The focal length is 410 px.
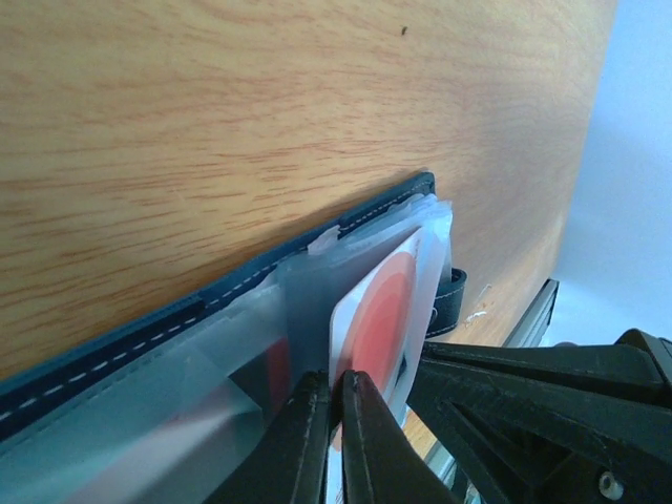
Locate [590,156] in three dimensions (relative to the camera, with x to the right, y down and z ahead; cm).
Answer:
(34.1, -12.2, 53.9)

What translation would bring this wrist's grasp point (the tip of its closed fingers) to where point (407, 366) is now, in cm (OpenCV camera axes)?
(2.3, 0.3, 3.2)

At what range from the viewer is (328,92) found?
0.307 ft

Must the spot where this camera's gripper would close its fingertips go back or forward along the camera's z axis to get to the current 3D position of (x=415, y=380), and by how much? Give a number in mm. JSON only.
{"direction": "forward", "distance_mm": 40}

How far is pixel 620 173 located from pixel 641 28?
6.61 inches

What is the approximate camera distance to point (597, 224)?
56.0cm

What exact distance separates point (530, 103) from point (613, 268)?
1.426 feet

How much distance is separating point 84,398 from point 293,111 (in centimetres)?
6.4

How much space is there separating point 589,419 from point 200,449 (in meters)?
0.104

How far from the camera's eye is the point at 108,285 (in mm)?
62

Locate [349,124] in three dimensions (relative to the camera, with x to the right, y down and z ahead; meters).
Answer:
(0.004, -0.031, 0.103)

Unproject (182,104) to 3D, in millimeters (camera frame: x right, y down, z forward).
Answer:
(-24, -23, 65)

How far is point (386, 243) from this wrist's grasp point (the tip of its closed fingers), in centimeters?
4.0

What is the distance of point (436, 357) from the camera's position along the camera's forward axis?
0.140m

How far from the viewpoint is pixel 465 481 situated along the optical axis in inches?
11.87

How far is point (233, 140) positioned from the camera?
0.075m

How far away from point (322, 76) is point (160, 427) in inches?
3.04

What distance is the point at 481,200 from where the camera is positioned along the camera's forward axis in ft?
0.679

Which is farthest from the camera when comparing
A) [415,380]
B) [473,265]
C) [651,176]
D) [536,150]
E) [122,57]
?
[651,176]

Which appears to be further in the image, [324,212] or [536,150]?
[536,150]

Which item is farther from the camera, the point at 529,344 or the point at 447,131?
the point at 529,344

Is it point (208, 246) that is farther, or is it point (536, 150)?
point (536, 150)

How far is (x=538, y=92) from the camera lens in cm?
25.4

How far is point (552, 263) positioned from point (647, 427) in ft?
1.521

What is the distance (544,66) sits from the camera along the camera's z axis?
25.1 cm

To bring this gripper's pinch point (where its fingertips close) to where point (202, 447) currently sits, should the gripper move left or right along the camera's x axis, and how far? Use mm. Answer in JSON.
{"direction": "left", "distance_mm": 26}

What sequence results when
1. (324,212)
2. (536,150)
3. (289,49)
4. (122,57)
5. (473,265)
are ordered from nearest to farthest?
1. (122,57)
2. (289,49)
3. (324,212)
4. (473,265)
5. (536,150)
